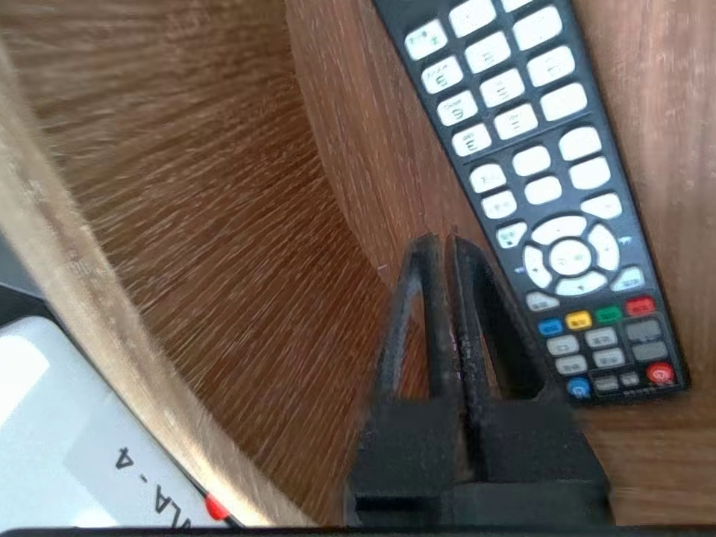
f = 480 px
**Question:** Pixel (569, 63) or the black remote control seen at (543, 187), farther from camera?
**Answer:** The black remote control seen at (543, 187).

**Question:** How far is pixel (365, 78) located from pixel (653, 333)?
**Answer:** Approximately 5.5in.

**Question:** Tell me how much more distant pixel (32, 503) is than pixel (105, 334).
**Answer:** Approximately 3.2in.

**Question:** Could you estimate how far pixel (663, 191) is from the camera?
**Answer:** Approximately 6.0in.

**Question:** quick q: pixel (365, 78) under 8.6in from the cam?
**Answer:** Yes.

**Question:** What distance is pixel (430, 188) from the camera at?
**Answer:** Approximately 7.2in.

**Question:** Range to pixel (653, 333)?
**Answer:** Approximately 6.4in.

